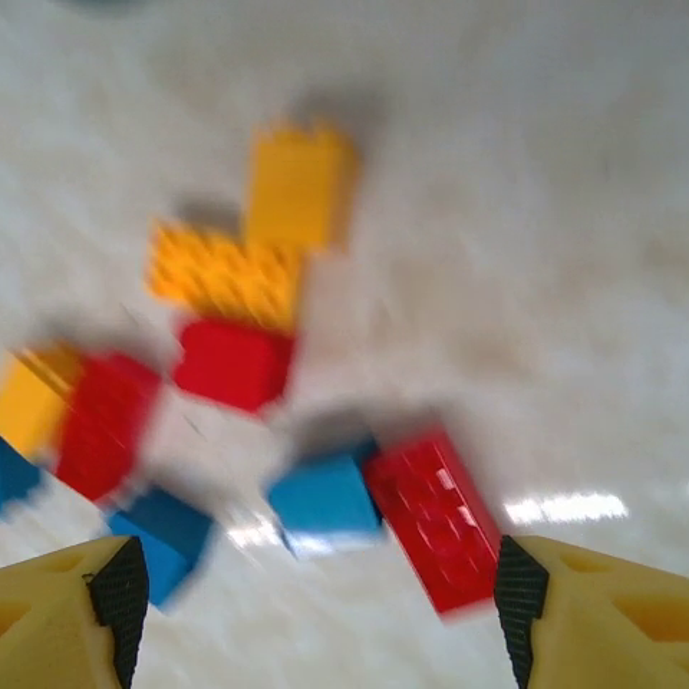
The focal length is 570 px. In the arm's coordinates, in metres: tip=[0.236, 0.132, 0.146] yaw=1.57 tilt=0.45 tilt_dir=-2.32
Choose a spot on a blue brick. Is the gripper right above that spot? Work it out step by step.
Blue brick: pixel (322, 495)
Where the gripper would land: (435, 389)
Gap right in the picture: about -0.037 m
Gap up in the picture: about -0.037 m
Picture right, in the arm's axes = (cos(yaw), sin(yaw)) = (cos(1.57), sin(1.57)) = (0.001, 1.000)
Picture up, in the arm's axes = (-sin(yaw), cos(yaw)) = (-1.000, 0.001)
Move = gap right * picture right + gap up * picture up = -0.037 * (0.001, 1.000) + (-0.037) * (-1.000, 0.001) = (0.037, -0.037) m
Goal = tip + move = (0.236, 0.132) + (0.037, -0.037) = (0.273, 0.095) m
Distance to move = sqrt(0.037^2 + (-0.037)^2) = 0.052 m
Lined up (within 0.02 m)? 0.052 >= 0.02, so no
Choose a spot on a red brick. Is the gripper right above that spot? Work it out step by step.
Red brick: pixel (434, 518)
Where the gripper would land: (435, 389)
Gap right in the picture: about 0.003 m
Gap up in the picture: about -0.044 m
Picture right, in the arm's axes = (cos(yaw), sin(yaw)) = (cos(1.57), sin(1.57)) = (0.001, 1.000)
Picture up, in the arm's axes = (-sin(yaw), cos(yaw)) = (-1.000, 0.001)
Move = gap right * picture right + gap up * picture up = 0.003 * (0.001, 1.000) + (-0.044) * (-1.000, 0.001) = (0.044, 0.003) m
Goal = tip + move = (0.236, 0.132) + (0.044, 0.003) = (0.280, 0.135) m
Distance to move = sqrt(0.044^2 + 0.003^2) = 0.044 m
Lined up (within 0.02 m)? 0.044 >= 0.02, so no
